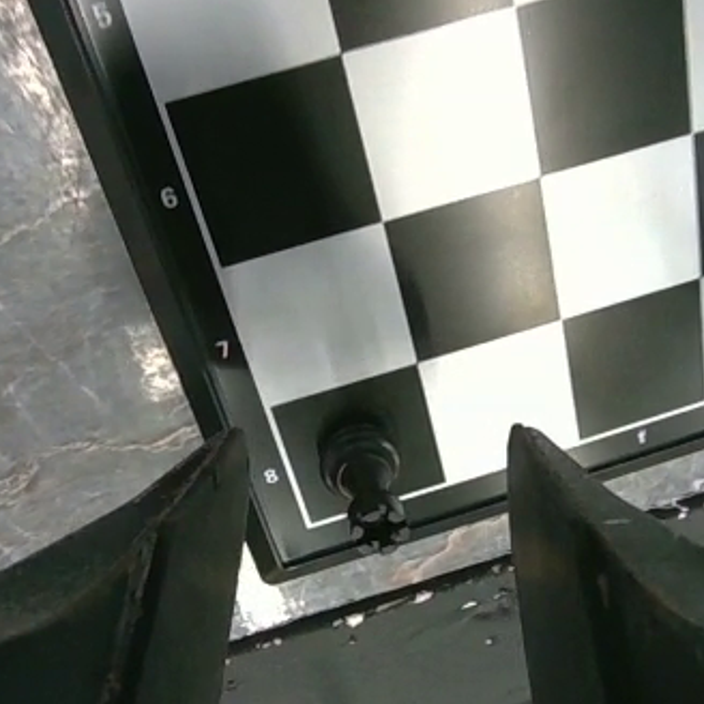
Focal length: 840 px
Laying a cloth over one half of the frame, right or left, which half leaves the part of the black-and-white checked chessboard near (x=499, y=97) uncovered? Answer: Left
Say someone nudges the black-and-white checked chessboard near (x=499, y=97) straight toward the middle of the picture. Would it slide right or left? Answer: Left
